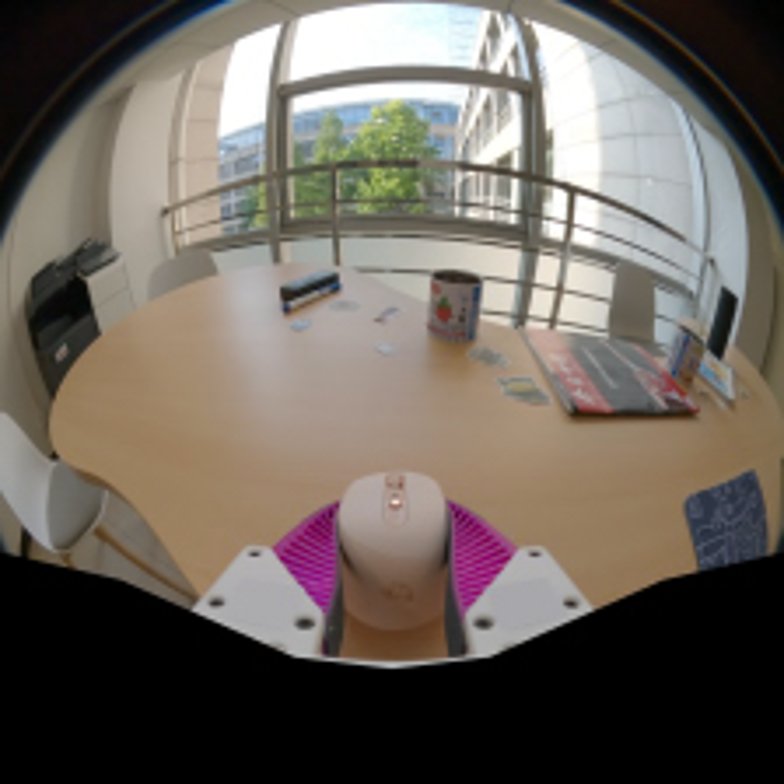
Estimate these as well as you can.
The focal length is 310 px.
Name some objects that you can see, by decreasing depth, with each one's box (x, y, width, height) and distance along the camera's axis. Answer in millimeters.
white chair: [609, 262, 45, 81]; 1085 mm
white chair: [147, 248, 70, 53]; 1044 mm
red and gray magazine: [522, 329, 178, 87]; 344 mm

